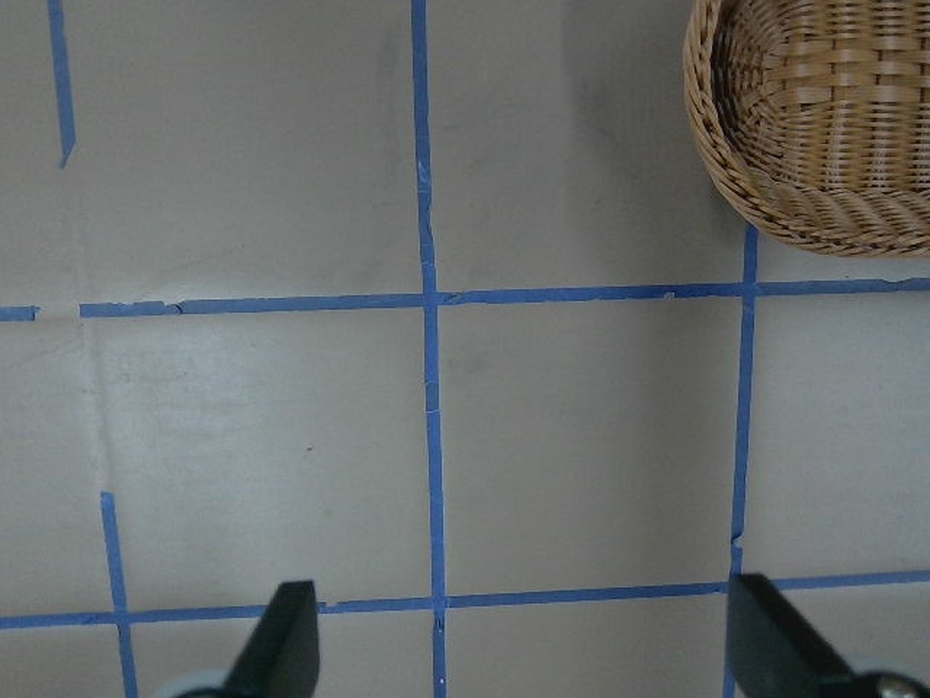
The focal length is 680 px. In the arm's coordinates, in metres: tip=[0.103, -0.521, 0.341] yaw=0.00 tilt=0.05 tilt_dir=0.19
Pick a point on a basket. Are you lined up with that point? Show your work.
Basket: at (808, 90)
Where the gripper would land: (464, 380)
Gap right in the picture: about 0.240 m
Gap up in the picture: about 0.199 m
Picture right, in the arm's axes = (cos(yaw), sin(yaw)) = (cos(0.00), sin(0.00)) = (1.000, 0.000)
Picture up, in the arm's axes = (-sin(yaw), cos(yaw)) = (0.000, 1.000)
Move = gap right * picture right + gap up * picture up = 0.240 * (1.000, 0.000) + 0.199 * (0.000, 1.000) = (0.240, 0.199) m
New position = tip + move = (0.103, -0.521) + (0.240, 0.199) = (0.343, -0.322) m
Distance to move = sqrt(0.240^2 + 0.199^2) = 0.312 m
Lined up (within 0.02 m)? 0.312 >= 0.02, so no
